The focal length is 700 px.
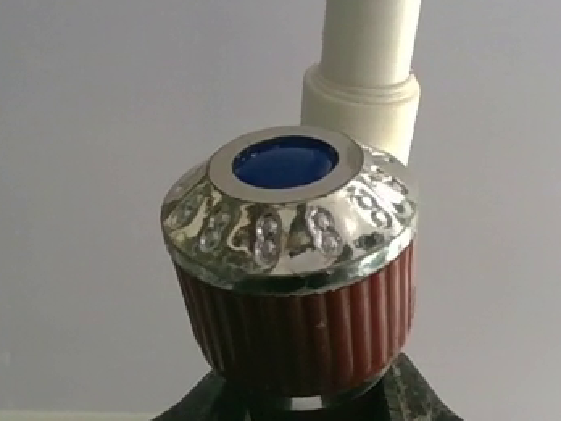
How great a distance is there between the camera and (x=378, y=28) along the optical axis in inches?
7.09

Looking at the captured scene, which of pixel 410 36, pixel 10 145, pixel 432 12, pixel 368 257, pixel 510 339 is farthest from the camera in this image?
pixel 510 339

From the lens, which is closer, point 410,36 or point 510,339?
point 410,36

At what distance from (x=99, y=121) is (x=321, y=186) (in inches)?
21.16

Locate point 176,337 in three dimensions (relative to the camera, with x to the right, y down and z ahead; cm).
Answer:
(-9.8, 12.3, 67.6)

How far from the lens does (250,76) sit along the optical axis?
1.973 feet

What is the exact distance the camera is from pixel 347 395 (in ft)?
0.366

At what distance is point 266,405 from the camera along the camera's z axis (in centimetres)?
11.3

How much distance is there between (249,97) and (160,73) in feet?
0.244

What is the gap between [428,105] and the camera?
0.598 metres

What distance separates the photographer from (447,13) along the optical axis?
57.4 centimetres

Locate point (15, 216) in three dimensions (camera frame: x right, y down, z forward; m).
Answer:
(-0.230, 0.008, 0.639)

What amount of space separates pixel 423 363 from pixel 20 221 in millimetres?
396

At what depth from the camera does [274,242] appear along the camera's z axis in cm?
9.8

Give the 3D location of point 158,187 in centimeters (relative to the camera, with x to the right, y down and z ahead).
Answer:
(-10.5, -1.8, 63.2)

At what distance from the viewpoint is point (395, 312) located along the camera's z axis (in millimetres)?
107

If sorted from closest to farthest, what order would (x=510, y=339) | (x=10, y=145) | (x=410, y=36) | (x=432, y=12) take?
(x=410, y=36) → (x=432, y=12) → (x=10, y=145) → (x=510, y=339)

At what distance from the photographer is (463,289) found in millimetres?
649

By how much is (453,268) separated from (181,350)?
0.273 metres

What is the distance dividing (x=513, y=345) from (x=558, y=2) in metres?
0.319

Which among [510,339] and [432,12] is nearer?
[432,12]

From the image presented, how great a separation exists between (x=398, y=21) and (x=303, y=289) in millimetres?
106
